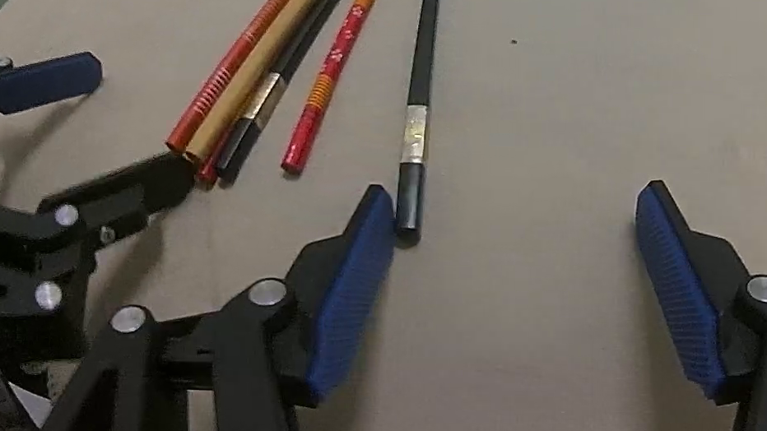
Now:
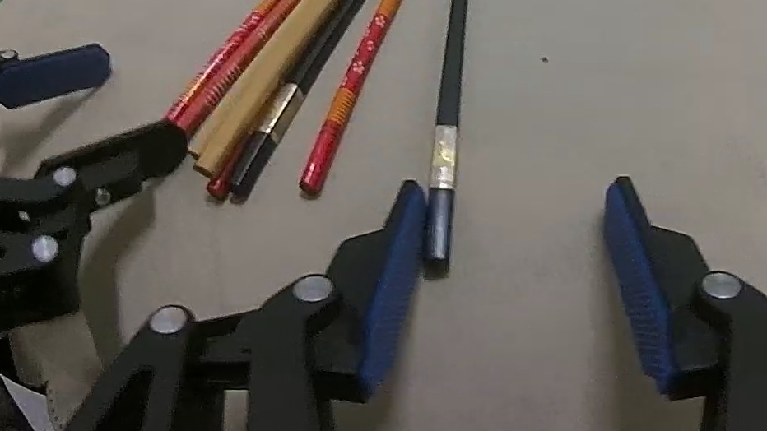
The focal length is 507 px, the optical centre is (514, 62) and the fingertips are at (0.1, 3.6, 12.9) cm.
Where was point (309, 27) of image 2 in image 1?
[291, 21]
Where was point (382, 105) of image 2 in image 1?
[359, 92]
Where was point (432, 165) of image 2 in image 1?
[404, 142]
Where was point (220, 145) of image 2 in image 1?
[207, 133]
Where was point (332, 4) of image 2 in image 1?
out of view
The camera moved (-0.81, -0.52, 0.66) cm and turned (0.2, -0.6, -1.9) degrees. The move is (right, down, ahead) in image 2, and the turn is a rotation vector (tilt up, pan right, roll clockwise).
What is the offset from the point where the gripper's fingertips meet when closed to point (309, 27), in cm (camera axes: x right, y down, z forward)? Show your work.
In image 1: (291, 21)
Lens distortion: too large to triangulate
Estimated depth ≈ 16.8 cm
Right of the camera ≈ -7.2 cm
Down from the camera ≈ -1.2 cm
From the fingertips = (right, down, depth) - fingertips = (-7.2, -1.2, 16.8) - (0.1, 3.6, 12.9) = (-7.3, -4.8, 3.9) cm
Would the fingertips close on that exact spot? no
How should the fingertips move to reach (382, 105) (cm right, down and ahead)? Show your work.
In image 1: (359, 92)
Lens distortion: too large to triangulate
Estimated depth ≈ 15.6 cm
Right of the camera ≈ -4.2 cm
Down from the camera ≈ 1.4 cm
From the fingertips = (right, down, depth) - fingertips = (-4.2, 1.4, 15.6) - (0.1, 3.6, 12.9) = (-4.3, -2.2, 2.7) cm
Would the fingertips close on that exact spot? no
